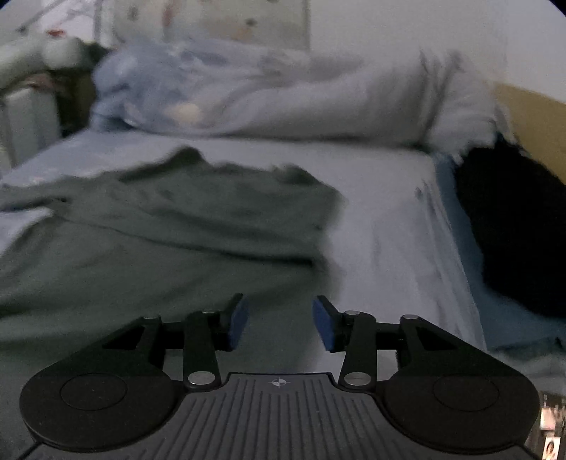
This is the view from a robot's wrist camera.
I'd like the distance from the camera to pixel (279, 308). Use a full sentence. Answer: Looking through the camera, pixel (279, 308) is about 244 millimetres away.
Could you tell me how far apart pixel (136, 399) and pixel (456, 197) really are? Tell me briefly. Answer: Straight-line distance, pixel (136, 399) to pixel (456, 197): 377 millimetres.
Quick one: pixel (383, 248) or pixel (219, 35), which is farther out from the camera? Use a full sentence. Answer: Of the pair pixel (219, 35) and pixel (383, 248), the one farther out is pixel (219, 35).
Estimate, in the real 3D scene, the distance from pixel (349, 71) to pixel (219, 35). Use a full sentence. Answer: The straight-line distance between pixel (349, 71) and pixel (219, 35) is 682 millimetres.
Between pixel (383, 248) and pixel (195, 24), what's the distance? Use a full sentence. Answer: The estimated distance from pixel (195, 24) to pixel (383, 248) is 1319 millimetres.
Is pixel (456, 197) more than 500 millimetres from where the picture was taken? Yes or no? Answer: No.
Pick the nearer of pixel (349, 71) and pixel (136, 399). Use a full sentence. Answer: Between pixel (136, 399) and pixel (349, 71), the nearer to the camera turns out to be pixel (136, 399).
